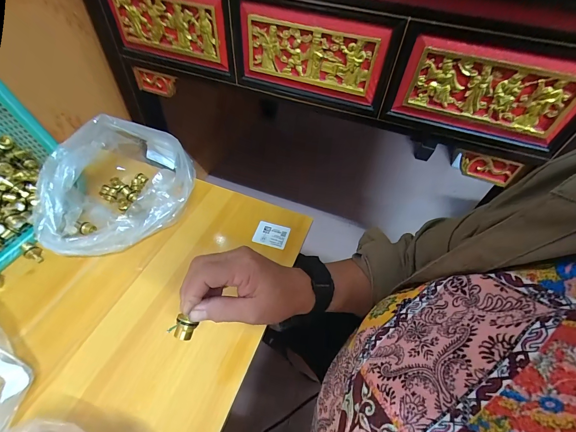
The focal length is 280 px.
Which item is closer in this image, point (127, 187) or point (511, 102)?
point (511, 102)

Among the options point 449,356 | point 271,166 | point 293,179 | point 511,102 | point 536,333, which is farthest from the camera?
point 293,179

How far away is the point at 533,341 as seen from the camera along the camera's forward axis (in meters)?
0.153

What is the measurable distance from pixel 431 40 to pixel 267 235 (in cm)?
38.6

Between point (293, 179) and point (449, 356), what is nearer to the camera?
point (449, 356)

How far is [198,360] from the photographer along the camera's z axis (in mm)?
373

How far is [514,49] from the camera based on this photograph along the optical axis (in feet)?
1.251

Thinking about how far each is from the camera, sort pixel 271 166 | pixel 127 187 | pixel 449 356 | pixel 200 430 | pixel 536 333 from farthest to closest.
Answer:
1. pixel 271 166
2. pixel 127 187
3. pixel 200 430
4. pixel 449 356
5. pixel 536 333

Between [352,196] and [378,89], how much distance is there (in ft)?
3.868

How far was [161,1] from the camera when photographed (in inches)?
19.55

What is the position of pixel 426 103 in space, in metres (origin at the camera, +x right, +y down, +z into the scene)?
(0.229, -0.186, 0.467)

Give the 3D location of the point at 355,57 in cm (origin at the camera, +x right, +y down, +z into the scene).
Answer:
(10.7, -25.1, 44.4)

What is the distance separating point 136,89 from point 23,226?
0.393 metres

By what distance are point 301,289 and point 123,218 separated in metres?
0.357

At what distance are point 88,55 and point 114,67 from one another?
5.1cm

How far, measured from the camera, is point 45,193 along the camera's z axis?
1.357 ft

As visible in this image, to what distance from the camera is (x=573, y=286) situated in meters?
0.158

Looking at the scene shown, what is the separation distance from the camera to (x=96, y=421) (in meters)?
0.326

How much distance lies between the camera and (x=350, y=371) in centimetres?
23.4

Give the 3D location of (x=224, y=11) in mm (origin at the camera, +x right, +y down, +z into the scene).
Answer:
(-105, -340, 468)

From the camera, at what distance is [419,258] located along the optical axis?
1.101 ft

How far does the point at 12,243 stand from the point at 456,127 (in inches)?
29.95

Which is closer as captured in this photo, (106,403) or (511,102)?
(106,403)
